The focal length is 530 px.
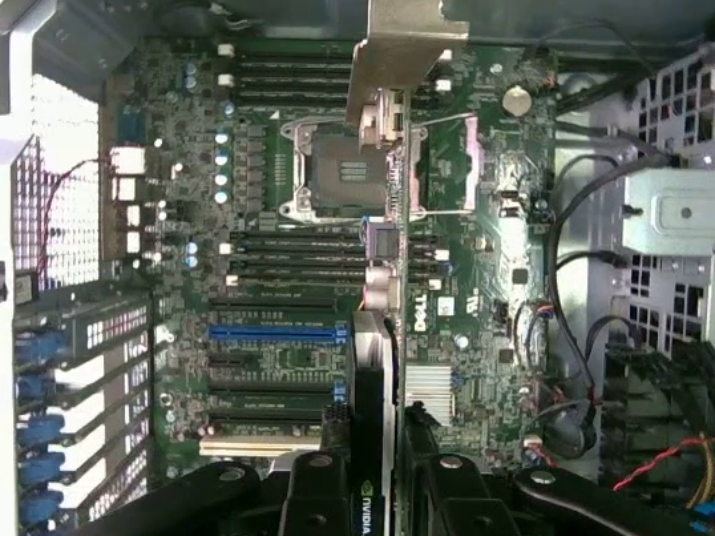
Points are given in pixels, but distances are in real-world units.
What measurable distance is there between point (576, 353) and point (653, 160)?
0.443ft

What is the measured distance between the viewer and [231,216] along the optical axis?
370 mm

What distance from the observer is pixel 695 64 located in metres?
0.314

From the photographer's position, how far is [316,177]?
368mm

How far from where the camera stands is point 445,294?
0.376 m

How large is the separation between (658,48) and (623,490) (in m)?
0.291

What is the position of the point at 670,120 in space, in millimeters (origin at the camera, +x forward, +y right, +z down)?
(338, 204, -96)

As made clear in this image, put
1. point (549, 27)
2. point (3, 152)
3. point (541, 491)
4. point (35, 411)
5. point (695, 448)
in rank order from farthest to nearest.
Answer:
point (549, 27), point (695, 448), point (35, 411), point (3, 152), point (541, 491)

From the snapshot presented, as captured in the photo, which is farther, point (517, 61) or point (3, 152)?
point (517, 61)

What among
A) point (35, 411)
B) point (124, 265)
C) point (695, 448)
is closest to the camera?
point (35, 411)

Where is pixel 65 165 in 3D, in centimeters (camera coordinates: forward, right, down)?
(29.1, -16.5, -5.8)

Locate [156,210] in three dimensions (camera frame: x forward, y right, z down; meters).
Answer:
(0.366, -0.142, -0.040)

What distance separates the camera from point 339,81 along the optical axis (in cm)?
36.3

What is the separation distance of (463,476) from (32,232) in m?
0.244

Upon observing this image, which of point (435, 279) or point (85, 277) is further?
point (435, 279)

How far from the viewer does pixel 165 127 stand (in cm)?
36.5

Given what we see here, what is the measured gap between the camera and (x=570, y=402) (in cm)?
37.3

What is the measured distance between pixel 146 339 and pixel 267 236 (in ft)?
0.372

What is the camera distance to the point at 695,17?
31.2 centimetres

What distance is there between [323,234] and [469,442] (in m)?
0.185

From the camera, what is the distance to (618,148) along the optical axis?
38.3 centimetres

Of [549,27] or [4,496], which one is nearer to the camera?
[4,496]

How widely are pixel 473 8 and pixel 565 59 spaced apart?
0.103m
